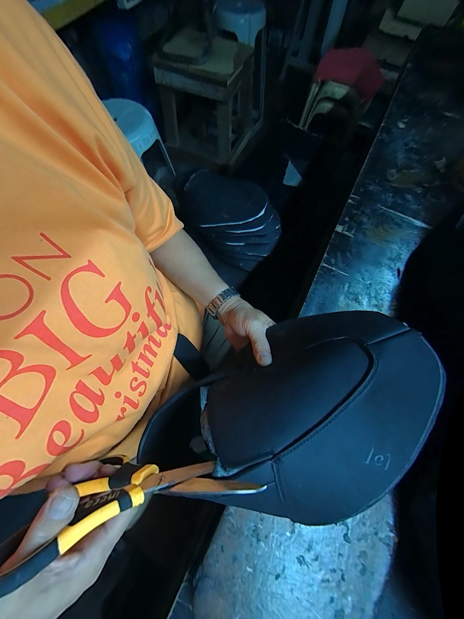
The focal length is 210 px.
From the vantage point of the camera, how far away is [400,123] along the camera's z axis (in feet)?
1.535

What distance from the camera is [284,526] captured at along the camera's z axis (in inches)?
8.89

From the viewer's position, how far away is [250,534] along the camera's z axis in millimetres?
223

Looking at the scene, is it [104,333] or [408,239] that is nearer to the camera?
[104,333]

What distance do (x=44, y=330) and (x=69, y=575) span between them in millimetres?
173

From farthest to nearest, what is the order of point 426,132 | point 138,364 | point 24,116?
point 426,132 > point 138,364 > point 24,116

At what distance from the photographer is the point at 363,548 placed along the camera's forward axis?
0.221m

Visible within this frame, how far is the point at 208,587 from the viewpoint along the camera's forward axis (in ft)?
0.680

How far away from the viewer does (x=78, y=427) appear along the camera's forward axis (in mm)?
174

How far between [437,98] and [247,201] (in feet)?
1.681

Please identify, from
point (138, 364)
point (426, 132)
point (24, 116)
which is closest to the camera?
point (24, 116)

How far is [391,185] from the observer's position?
0.419 metres

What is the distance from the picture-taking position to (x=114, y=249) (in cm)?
17.9

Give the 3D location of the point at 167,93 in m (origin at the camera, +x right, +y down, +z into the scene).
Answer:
(-0.378, -1.260, 1.224)

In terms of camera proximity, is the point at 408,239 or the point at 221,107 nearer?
the point at 408,239

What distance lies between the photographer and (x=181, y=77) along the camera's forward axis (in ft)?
3.411

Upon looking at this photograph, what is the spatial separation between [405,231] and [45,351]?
0.535m

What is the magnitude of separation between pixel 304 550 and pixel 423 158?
2.244ft

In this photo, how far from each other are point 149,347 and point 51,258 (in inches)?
5.26

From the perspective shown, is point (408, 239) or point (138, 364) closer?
point (138, 364)

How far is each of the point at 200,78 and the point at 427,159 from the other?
1.111 metres

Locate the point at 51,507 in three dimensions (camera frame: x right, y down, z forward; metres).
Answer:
(-0.117, 0.128, 0.135)

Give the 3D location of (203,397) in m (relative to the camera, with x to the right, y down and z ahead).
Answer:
(-0.030, 0.091, 0.216)
